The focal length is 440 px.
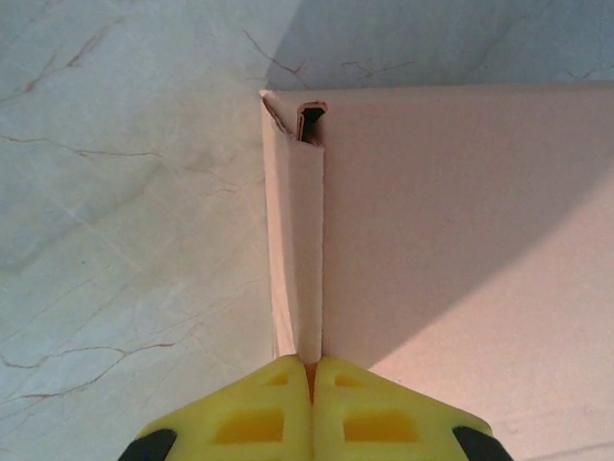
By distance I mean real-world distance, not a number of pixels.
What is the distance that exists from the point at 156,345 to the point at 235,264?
0.092ft

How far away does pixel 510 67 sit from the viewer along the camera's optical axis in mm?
152

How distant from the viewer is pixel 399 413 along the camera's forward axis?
70 mm

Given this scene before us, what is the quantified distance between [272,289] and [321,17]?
0.073 metres

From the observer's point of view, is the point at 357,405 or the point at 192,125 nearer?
the point at 357,405

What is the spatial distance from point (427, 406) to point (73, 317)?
0.076 metres

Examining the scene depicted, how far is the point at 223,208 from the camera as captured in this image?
0.352 ft

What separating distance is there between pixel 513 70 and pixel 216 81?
4.47 inches

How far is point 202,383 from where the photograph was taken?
12.4 cm

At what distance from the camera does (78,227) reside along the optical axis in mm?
90

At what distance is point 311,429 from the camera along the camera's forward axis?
0.210ft

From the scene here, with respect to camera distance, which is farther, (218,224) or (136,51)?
(218,224)

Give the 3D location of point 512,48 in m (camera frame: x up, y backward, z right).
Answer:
(0.064, -0.148, 0.072)

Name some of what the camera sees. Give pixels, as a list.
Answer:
- box (481, 228)

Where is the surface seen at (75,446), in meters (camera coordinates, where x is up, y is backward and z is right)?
(-0.053, -0.108, -0.057)

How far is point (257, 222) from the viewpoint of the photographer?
11.5 cm

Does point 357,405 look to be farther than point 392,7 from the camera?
No

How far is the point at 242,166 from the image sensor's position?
10.6 centimetres
